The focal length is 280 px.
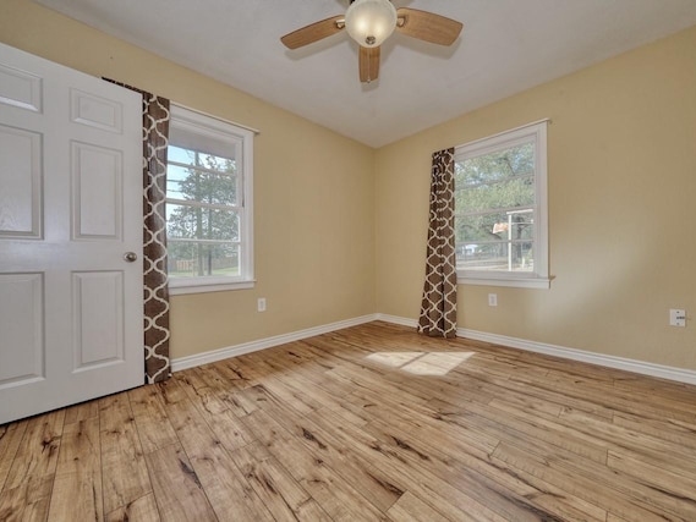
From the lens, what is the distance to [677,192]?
196cm

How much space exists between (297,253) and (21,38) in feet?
7.71

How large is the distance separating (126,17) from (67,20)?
372 mm

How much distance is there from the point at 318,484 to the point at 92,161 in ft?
7.41

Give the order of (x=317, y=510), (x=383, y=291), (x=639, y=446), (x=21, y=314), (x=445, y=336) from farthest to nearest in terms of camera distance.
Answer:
(x=383, y=291) > (x=445, y=336) > (x=21, y=314) > (x=639, y=446) > (x=317, y=510)

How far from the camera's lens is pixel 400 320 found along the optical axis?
369 cm

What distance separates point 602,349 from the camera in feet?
7.40

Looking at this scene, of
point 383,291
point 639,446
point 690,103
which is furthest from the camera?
point 383,291

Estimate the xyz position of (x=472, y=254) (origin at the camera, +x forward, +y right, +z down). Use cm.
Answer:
(306, 138, -7)

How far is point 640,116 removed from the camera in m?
2.08

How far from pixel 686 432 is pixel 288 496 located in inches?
78.1

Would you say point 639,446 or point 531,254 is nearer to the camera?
point 639,446

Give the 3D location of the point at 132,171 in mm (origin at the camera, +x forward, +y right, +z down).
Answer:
(1979, -1495, -623)

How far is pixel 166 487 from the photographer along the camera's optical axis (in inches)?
44.5

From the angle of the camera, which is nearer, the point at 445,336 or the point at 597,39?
the point at 597,39

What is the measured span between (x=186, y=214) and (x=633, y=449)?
316cm

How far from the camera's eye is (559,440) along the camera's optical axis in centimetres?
137

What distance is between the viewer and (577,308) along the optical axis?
2373mm

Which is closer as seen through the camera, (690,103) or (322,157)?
(690,103)

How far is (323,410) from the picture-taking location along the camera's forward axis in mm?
1673

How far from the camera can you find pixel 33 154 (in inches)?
64.0

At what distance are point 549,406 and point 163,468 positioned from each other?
2.06 meters

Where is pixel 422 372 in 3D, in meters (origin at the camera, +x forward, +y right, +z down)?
(2.19, 0.59, 0.87)
